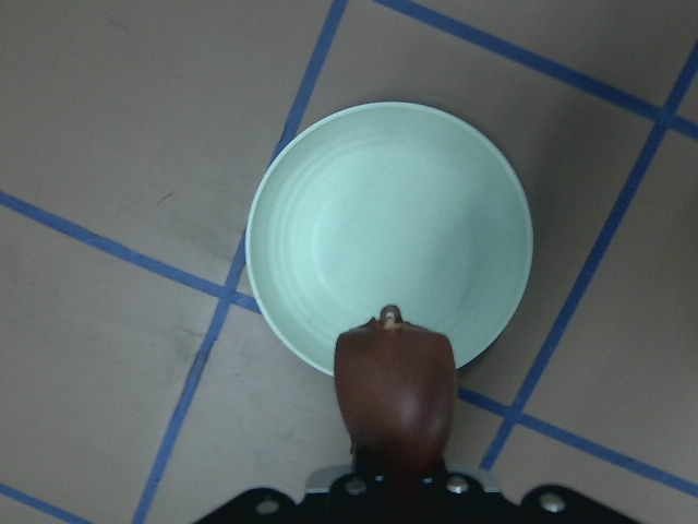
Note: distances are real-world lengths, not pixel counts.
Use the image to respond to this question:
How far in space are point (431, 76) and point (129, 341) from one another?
1.011 ft

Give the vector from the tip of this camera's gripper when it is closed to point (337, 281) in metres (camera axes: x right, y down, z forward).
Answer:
(-0.024, -0.043, 0.222)

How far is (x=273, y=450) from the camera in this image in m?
0.41

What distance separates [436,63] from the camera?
0.36 metres

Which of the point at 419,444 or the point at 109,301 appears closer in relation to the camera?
the point at 419,444

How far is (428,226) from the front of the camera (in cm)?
37.2

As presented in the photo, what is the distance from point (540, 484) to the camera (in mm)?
407

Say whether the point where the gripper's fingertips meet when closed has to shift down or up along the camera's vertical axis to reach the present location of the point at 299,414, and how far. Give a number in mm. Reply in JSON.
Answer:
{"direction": "down", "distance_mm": 64}

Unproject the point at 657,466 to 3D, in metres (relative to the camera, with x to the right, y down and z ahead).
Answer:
(0.237, 0.161, 0.392)

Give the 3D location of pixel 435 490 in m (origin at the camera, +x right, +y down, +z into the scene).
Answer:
(0.019, 0.052, 0.114)

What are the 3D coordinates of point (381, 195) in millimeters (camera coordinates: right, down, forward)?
(20, -48, 370)

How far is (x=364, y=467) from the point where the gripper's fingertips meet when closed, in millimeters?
38

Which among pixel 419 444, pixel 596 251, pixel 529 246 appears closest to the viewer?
pixel 419 444

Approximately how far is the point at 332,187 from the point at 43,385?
0.29m

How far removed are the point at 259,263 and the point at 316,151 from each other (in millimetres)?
91

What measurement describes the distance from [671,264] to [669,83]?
128 millimetres

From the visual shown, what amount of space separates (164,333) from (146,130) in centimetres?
15.7

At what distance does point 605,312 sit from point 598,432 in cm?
9.6

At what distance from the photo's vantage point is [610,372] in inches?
15.08

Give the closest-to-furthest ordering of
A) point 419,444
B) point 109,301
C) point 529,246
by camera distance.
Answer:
point 419,444
point 529,246
point 109,301

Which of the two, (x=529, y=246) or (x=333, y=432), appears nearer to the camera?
(x=529, y=246)

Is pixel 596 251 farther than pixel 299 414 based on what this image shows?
No

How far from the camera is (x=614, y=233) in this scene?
367mm

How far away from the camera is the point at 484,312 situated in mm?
367

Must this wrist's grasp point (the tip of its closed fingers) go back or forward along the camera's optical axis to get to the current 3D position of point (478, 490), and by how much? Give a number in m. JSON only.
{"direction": "back", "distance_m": 0.047}

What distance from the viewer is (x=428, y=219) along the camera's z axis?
1.218ft

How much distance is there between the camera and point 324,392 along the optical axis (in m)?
0.40
